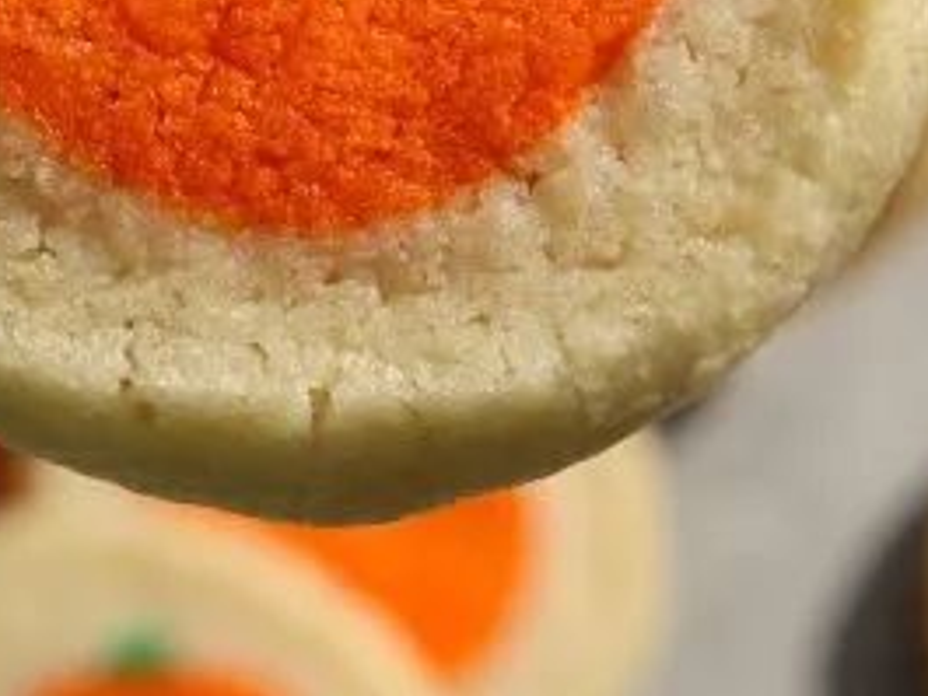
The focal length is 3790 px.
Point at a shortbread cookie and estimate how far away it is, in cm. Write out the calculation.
Location: (506, 599)
Edges: (50, 480), (660, 634)
Span in pixels = √((660 − 50)² + (634 − 480)²) = 629 px
Physical span ≈ 5.7 cm
Distance from the camera = focal length × physical span ÷ span in pixels = 3790 × 5.7 ÷ 629 = 34.3 cm
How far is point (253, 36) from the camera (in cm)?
20.2
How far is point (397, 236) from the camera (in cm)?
20.4
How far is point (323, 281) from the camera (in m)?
0.204
